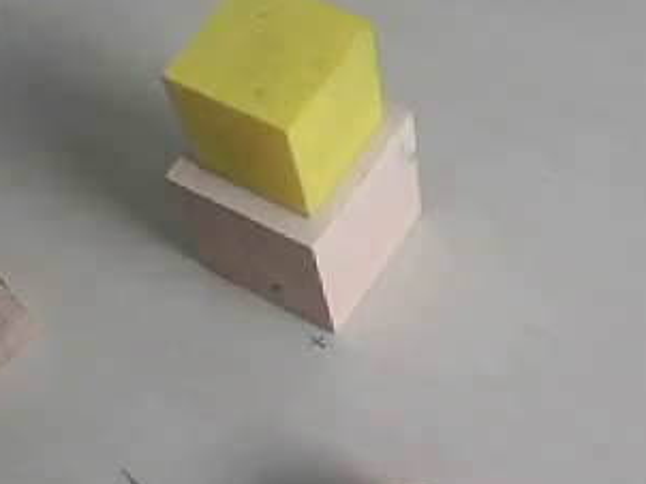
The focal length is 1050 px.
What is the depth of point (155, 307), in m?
0.52
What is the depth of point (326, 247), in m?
0.45
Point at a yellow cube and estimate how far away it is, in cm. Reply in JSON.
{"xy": [279, 84], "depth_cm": 39.6}
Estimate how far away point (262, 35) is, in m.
0.41
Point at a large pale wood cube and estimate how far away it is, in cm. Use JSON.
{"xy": [296, 236], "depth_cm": 43.9}
